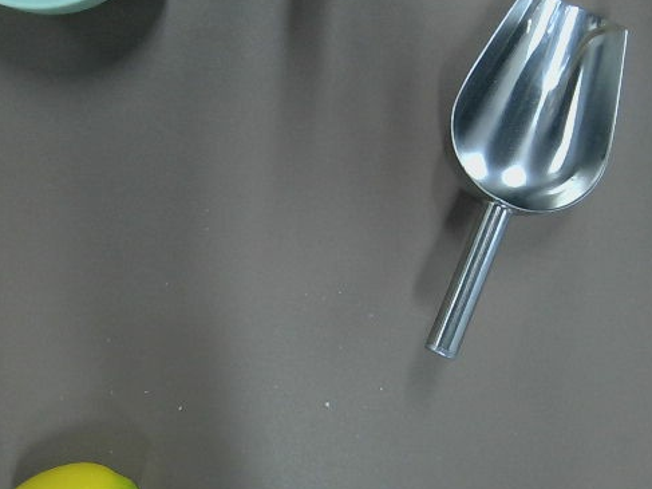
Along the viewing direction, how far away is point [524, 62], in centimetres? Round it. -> I'd estimate 39 cm.
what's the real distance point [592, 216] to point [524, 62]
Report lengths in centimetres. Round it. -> About 11 cm.
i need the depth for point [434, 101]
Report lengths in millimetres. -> 407 mm or so.
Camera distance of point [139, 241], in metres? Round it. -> 0.40 m from the camera.
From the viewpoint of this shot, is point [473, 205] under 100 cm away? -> yes
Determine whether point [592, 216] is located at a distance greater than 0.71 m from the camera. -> no
